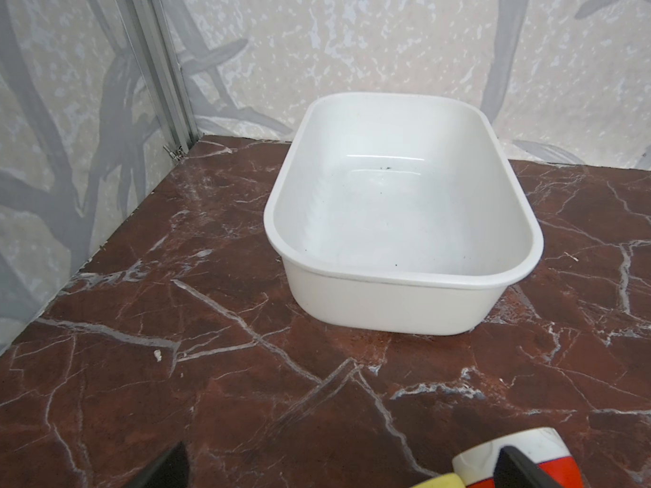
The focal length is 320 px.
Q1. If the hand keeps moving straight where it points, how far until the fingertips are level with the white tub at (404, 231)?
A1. 21.5cm.

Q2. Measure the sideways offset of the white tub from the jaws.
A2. 5.8cm to the right.

